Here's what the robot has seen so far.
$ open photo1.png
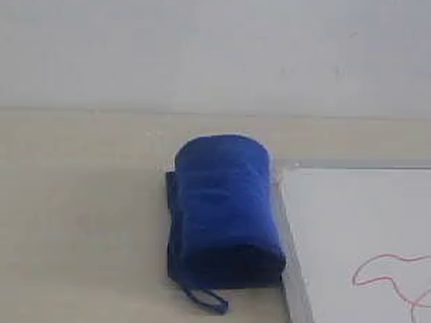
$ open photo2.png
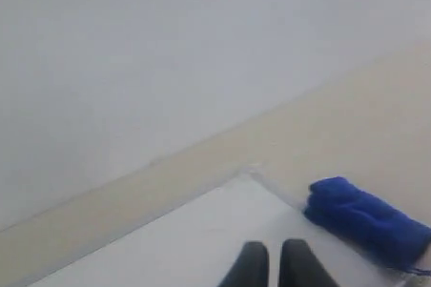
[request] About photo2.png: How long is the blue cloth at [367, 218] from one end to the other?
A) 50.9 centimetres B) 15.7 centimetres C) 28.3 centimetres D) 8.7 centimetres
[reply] B) 15.7 centimetres
